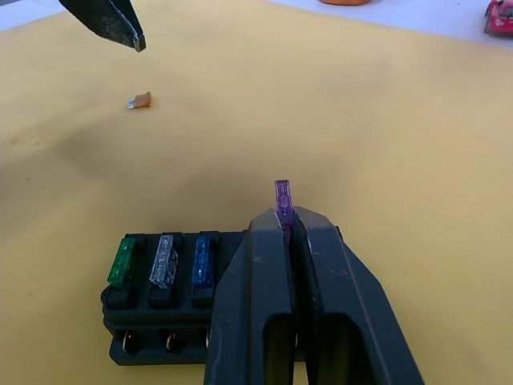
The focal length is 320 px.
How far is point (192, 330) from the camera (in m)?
0.12
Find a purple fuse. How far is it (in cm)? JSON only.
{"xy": [282, 199], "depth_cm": 9.9}
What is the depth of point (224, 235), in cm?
14.2
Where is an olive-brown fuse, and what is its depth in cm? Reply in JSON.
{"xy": [140, 99], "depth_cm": 26.6}
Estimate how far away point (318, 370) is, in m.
0.06
